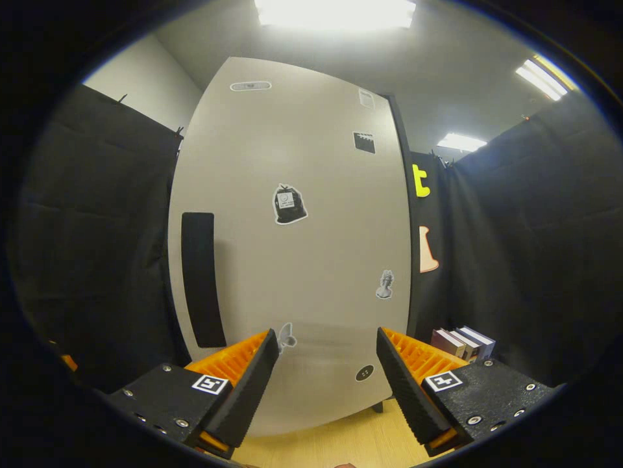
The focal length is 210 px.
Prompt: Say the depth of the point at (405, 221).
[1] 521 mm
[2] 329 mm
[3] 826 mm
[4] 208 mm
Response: [2] 329 mm

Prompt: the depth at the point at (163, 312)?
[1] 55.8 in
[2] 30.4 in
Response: [2] 30.4 in

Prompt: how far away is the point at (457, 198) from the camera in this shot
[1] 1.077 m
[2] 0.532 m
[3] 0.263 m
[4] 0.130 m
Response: [1] 1.077 m

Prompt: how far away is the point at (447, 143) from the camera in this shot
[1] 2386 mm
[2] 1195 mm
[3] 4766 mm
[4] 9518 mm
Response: [1] 2386 mm

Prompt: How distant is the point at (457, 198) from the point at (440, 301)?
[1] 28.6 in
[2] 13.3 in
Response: [1] 28.6 in

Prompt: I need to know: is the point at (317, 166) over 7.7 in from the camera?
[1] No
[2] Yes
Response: [2] Yes

